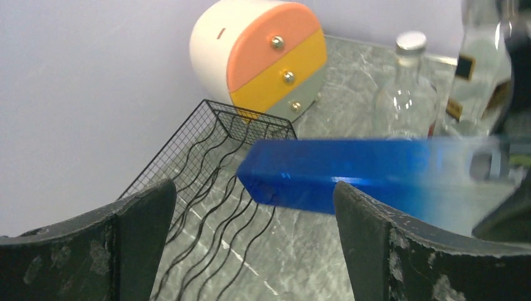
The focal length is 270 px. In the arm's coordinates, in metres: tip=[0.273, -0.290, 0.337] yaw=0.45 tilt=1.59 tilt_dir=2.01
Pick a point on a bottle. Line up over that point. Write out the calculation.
Bottle: pixel (406, 106)
Where the gripper would land: below the picture
Offset right in the picture ≈ 0.161 m
Offset up in the picture ≈ 0.216 m
Picture right, in the arm's axes = (cos(yaw), sin(yaw)) = (cos(0.45), sin(0.45)) = (0.900, 0.435)
Picture up, in the arm's axes = (-sin(yaw), cos(yaw)) = (-0.435, 0.900)
Move = offset right × picture right + offset up × picture up = 0.161 × (0.900, 0.435) + 0.216 × (-0.435, 0.900) = (0.051, 0.264) m
New position = tip + move = (0.273, -0.290) + (0.051, 0.264) = (0.324, -0.026) m
Distance to move = √(0.051² + 0.264²) = 0.269 m
Already lined up (within 0.02 m)? 0.269 ≥ 0.02, so no
